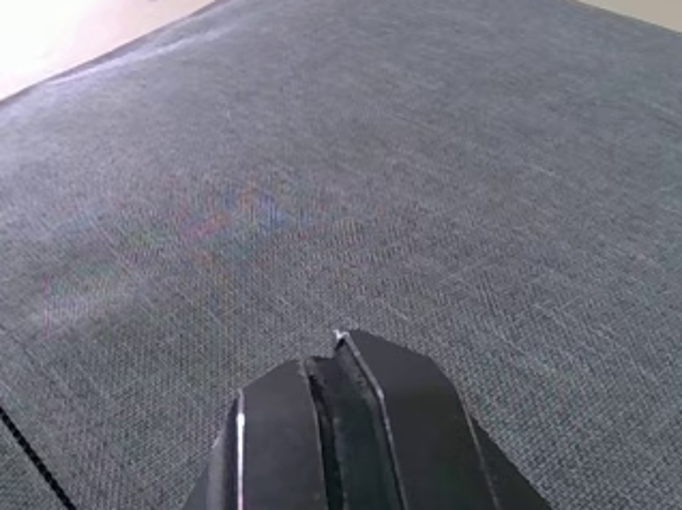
Can you tell how much farther the camera is from the spot at pixel x=161, y=121 than from the spot at pixel x=406, y=367? I need it in centimetres. Round it. Just the number.
10
how far away is the spot at pixel x=174, y=326 from the spot at pixel x=445, y=58
I need it in centimetres. Round it. Just the number.
11
Tell me how far into the scene the spot at pixel x=174, y=326 sits, measured from the camera. I need it in centimetres. Round it. Just the number.
12
